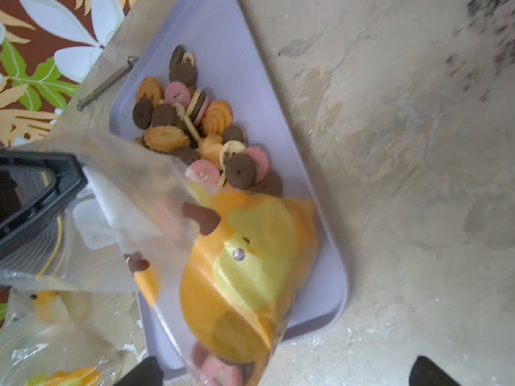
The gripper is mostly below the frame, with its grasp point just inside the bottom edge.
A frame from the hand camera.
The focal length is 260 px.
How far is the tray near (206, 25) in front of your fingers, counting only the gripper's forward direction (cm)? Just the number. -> 28.9
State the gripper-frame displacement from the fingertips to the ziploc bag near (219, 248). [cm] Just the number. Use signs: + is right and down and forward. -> [-3.7, -1.5, +5.7]
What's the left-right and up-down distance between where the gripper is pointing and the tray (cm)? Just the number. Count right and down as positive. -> [-9.1, -14.8]
